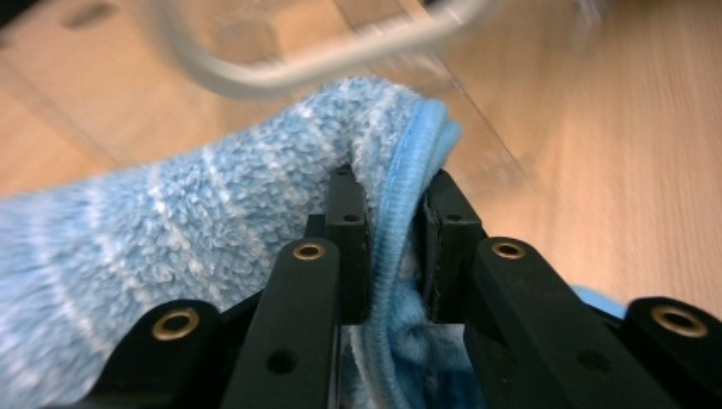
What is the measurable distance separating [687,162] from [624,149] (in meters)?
0.024

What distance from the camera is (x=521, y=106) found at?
0.196m

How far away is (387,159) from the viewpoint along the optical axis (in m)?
0.099

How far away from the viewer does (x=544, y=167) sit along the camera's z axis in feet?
0.569

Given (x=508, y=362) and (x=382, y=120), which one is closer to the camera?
(x=508, y=362)

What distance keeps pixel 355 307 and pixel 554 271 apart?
4.3cm

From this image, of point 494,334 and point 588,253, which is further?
point 588,253

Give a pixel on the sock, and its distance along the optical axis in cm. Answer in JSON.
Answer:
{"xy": [188, 222], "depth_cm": 10.5}

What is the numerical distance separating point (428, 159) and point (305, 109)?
4.4 centimetres

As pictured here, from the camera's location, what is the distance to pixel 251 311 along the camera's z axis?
7.5 centimetres

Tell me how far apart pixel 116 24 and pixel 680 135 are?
1.401ft

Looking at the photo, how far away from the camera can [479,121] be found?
0.196 m

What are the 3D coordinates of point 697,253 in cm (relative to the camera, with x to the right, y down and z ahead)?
(13.0, 1.9, 14.1)

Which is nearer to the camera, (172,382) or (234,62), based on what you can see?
(172,382)

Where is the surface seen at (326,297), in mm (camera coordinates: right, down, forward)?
(-6, 16, 63)

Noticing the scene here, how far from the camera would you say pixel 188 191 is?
4.24 inches

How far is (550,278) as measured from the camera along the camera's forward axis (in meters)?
0.067

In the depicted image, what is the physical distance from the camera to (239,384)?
0.157 ft
